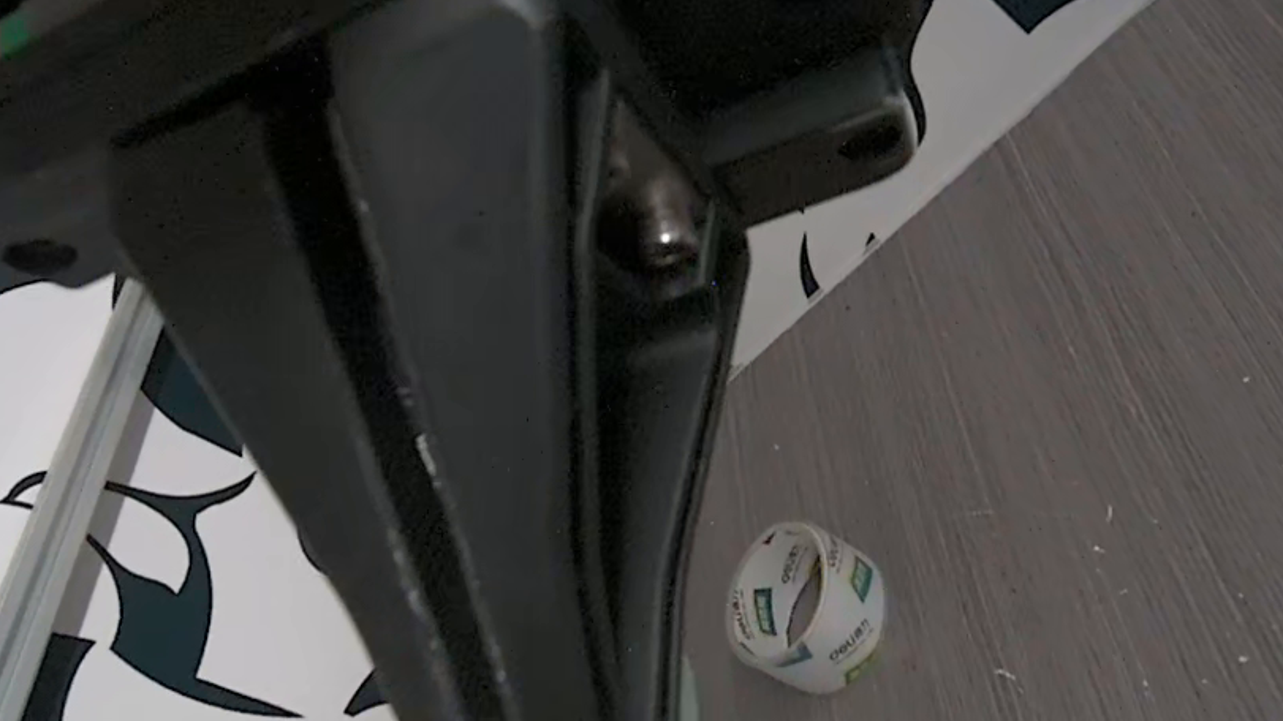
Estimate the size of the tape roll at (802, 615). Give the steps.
Actual size ≈ 9.8 cm
Edge pixels: (735, 572), (878, 644)
Size in pixels = √((878 − 735)² + (644 − 572)²) = 160 px
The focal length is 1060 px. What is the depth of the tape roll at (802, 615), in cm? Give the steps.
Distance from the camera = focal length × actual size ÷ size in pixels = 1060 × 9.8 ÷ 160 = 64.9 cm
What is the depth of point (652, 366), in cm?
12.9
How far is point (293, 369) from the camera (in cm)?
9.8
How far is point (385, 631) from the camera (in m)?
0.101
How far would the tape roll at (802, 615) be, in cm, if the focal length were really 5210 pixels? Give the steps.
Distance from the camera = focal length × actual size ÷ size in pixels = 5210 × 9.8 ÷ 160 = 319.1 cm
